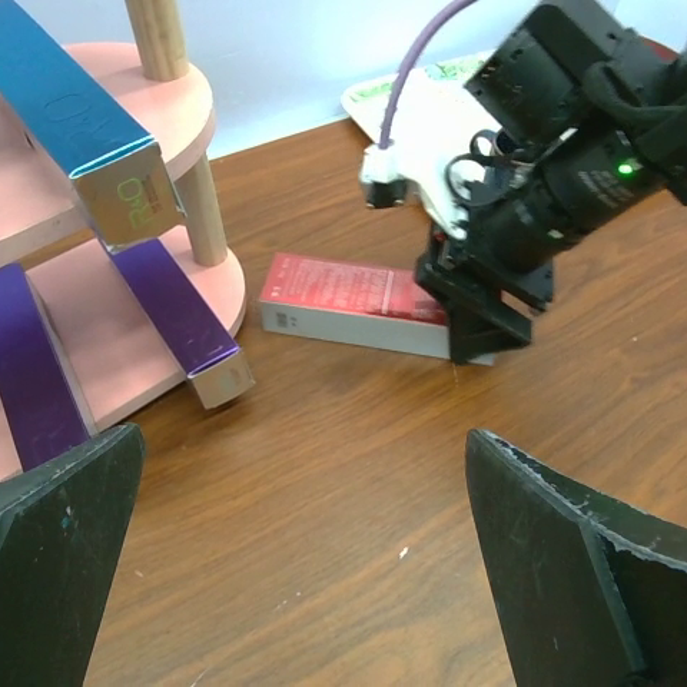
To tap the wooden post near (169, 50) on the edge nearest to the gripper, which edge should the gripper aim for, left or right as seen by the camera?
right

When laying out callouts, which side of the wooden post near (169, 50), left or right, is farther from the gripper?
left

